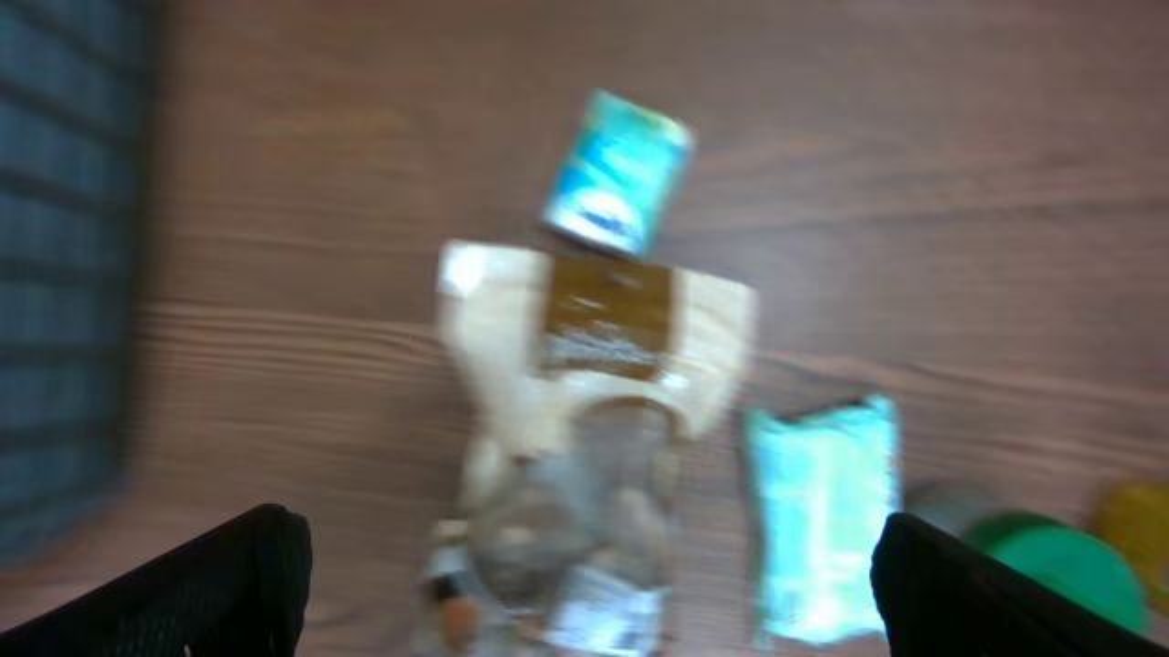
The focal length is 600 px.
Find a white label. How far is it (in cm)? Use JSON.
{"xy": [607, 617], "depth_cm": 29.0}
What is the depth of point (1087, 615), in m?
0.062
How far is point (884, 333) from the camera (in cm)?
32.1
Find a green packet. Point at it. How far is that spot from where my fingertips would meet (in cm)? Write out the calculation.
Where the fingertips would meet: at (580, 539), depth ≈ 9.5 cm
Green packet: at (634, 145), depth ≈ 30.1 cm
Ahead = object depth - fingertip depth = 30.1 - 9.5 = 20.6 cm
Right of the fingertips ≈ 2.5 cm
Down from the fingertips ≈ -12.7 cm
Total distance = sqrt(ahead^2 + right^2 + down^2) = sqrt(20.6^2 + 2.5^2 + (-12.7)^2) = 24.3 cm
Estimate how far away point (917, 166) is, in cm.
32.3
